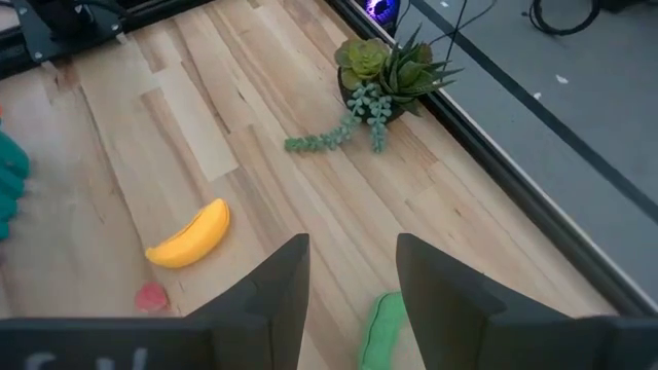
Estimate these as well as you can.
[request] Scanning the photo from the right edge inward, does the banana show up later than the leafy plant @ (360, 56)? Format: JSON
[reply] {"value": "yes"}
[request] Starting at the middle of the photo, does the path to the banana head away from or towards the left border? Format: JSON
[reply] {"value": "towards"}
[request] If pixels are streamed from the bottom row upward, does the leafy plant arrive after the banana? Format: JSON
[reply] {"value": "yes"}
